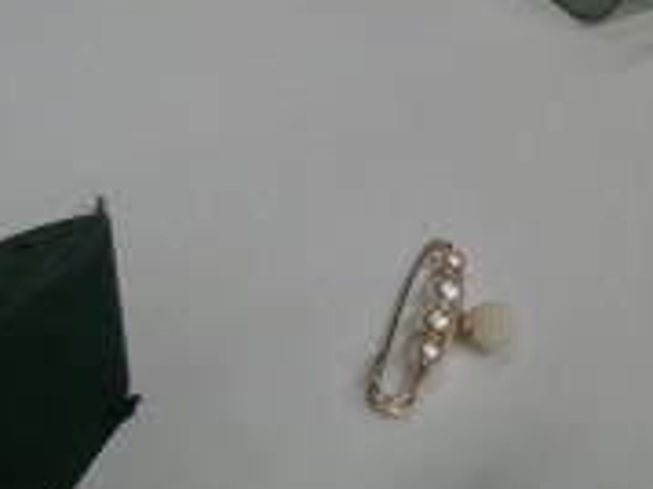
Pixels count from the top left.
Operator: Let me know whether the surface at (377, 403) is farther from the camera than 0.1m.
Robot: yes
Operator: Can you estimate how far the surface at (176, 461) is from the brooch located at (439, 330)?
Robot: ~0.066m
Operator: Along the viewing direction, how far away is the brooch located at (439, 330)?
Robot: ~0.189m
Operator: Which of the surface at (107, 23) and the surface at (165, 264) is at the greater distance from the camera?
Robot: the surface at (107, 23)
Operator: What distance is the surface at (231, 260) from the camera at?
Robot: ~0.195m
